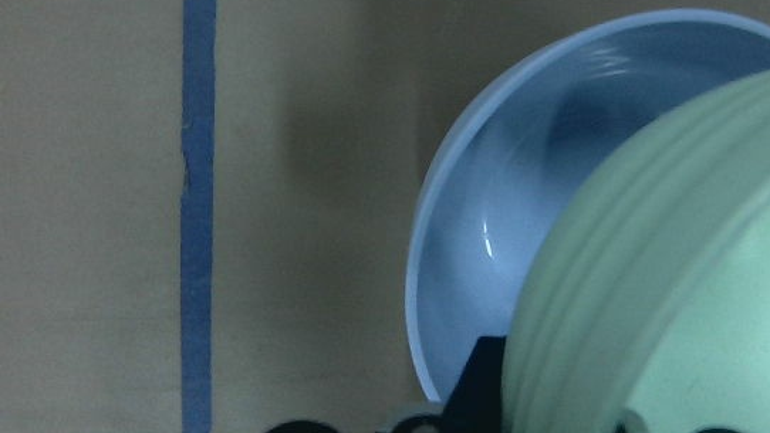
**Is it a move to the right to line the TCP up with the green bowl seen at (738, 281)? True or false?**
true

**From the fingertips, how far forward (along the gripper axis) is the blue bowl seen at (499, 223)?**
About 3 in along the axis.

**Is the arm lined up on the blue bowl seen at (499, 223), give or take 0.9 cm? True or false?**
false

